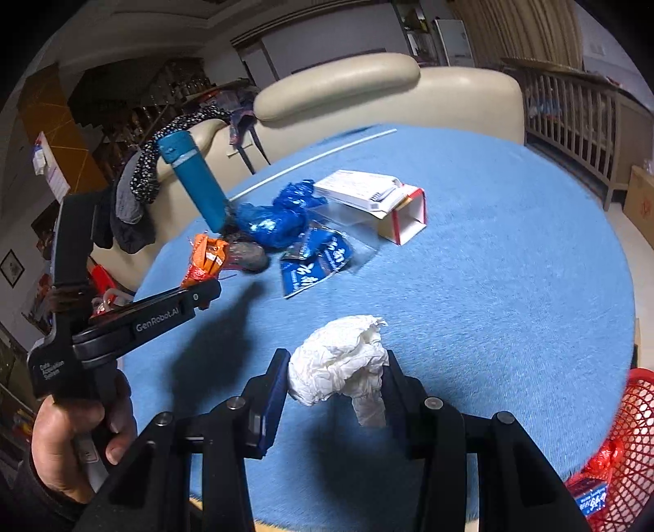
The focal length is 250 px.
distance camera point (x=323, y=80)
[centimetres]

52.8 centimeters

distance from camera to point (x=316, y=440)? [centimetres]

15.6 centimeters

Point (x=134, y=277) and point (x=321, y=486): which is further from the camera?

point (x=134, y=277)

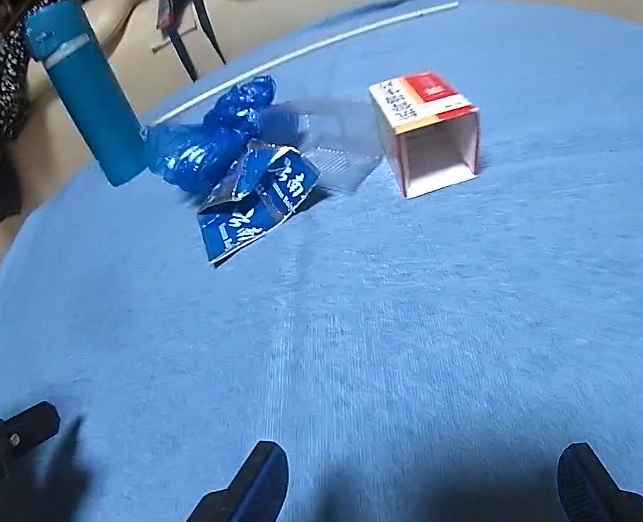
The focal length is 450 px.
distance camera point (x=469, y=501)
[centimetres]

12.9 centimeters

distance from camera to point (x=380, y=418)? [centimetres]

16.5 centimeters

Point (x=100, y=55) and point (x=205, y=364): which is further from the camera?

point (x=100, y=55)

